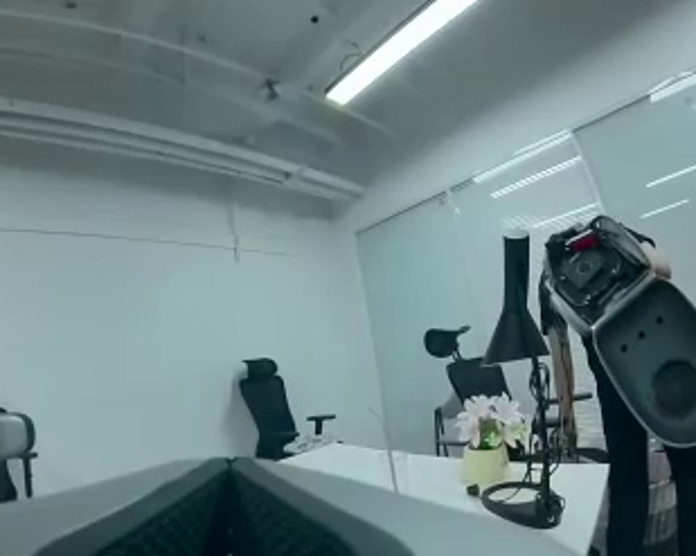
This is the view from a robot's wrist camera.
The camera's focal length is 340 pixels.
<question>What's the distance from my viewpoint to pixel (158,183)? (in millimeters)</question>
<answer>About 2577 mm</answer>
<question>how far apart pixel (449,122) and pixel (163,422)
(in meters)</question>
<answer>About 3.506 m</answer>
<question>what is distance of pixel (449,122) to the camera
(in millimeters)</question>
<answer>About 3127 mm</answer>
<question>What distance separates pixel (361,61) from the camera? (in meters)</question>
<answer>About 2.112 m</answer>
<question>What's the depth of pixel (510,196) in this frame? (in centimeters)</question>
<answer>About 277.3 cm</answer>
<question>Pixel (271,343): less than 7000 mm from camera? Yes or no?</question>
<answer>Yes</answer>
